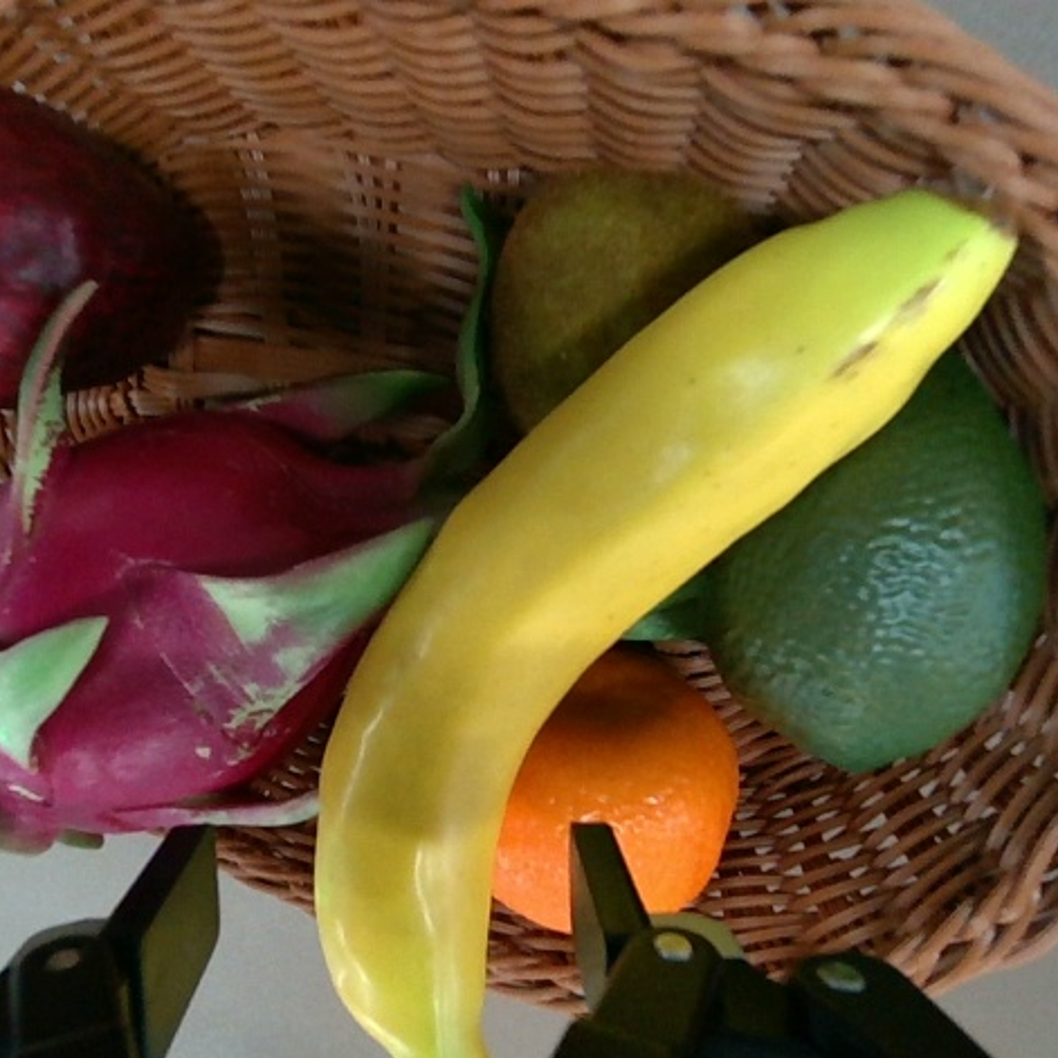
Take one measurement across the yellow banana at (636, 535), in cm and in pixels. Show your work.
Real size ~ 17.2 cm
Edge pixels: (342, 998), (843, 212)
Size in the image = sqrt((843 - 342)**2 + (998 - 212)**2) = 932 px
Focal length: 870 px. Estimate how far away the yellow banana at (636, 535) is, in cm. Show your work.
Distance = focal length * real size / size in the image = 870 * 17.2 / 932 = 16.1 cm
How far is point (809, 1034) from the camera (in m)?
0.099
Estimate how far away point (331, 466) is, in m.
0.216
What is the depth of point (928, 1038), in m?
0.092
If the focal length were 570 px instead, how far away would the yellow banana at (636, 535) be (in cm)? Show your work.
Distance = focal length * real size / size in the image = 570 * 17.2 / 932 = 10.5 cm
